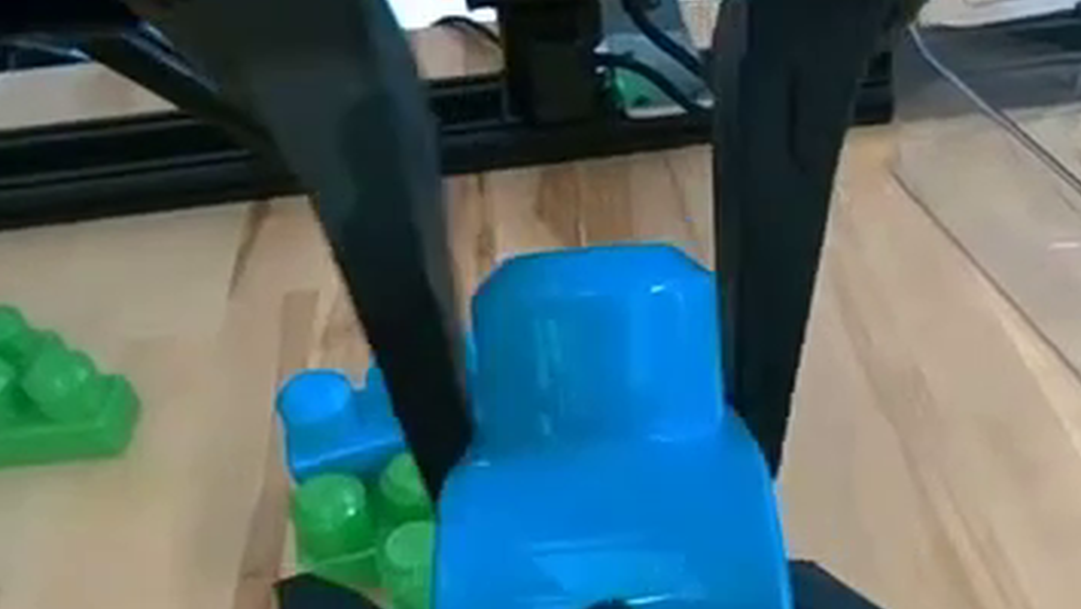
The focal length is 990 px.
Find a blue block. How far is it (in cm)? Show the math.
Pixel: (610, 494)
Edge pixels: (433, 598), (784, 555)
Size in pixels = sqrt((784 - 433)**2 + (598 - 555)**2) = 354 px
Actual size ~ 3.3 cm
Distance from the camera = focal length * actual size / size in pixels = 990 * 3.3 / 354 = 9.2 cm
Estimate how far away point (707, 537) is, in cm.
9.1
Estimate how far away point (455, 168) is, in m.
0.538
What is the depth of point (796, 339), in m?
0.124
